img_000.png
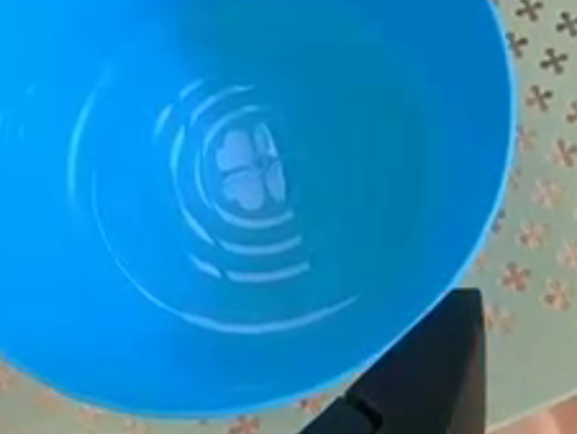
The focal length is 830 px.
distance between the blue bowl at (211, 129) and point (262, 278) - 4 centimetres
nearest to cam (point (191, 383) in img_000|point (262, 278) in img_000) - Point (191, 383) in img_000
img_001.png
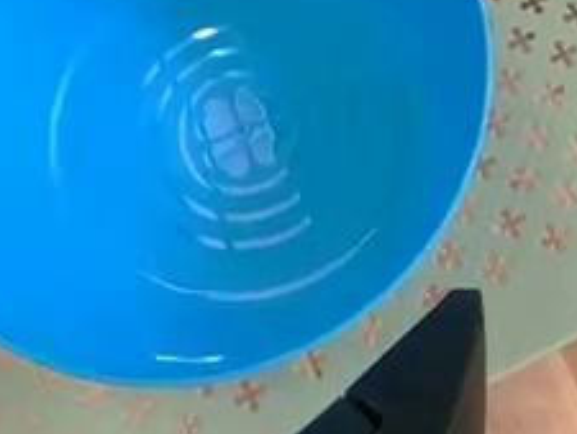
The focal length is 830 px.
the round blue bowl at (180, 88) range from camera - 21 centimetres
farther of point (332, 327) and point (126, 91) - Point (126, 91)
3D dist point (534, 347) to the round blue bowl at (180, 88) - 11 centimetres
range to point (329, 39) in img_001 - 20 centimetres
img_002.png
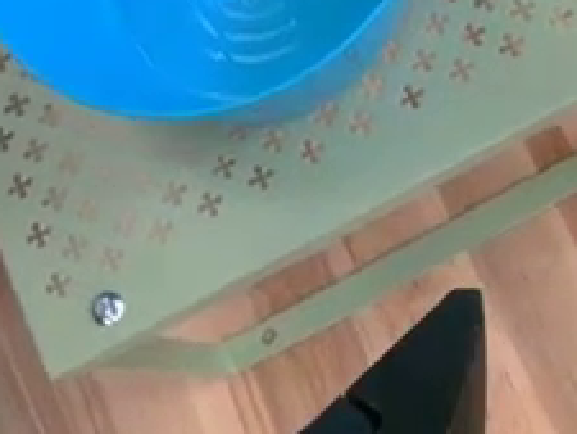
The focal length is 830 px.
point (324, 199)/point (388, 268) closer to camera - Point (324, 199)
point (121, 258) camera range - 25 centimetres
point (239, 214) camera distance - 24 centimetres
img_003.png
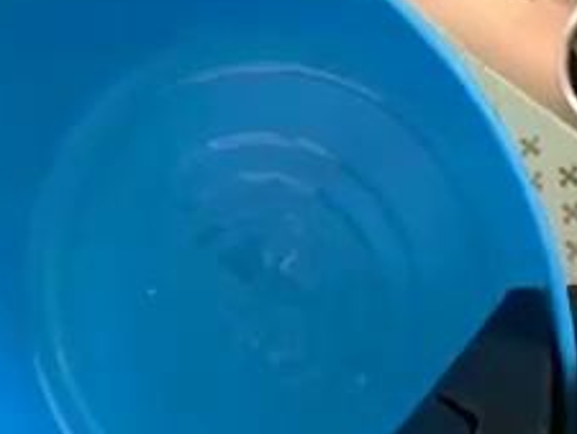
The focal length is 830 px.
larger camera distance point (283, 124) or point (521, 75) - Point (521, 75)
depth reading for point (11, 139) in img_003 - 14 centimetres
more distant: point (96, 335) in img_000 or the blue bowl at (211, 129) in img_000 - The blue bowl at (211, 129) in img_000
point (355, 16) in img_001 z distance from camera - 20 centimetres
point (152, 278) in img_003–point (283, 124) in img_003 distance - 4 centimetres
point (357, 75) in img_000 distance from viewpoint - 21 centimetres
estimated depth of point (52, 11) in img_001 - 21 centimetres
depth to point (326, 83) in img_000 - 21 centimetres
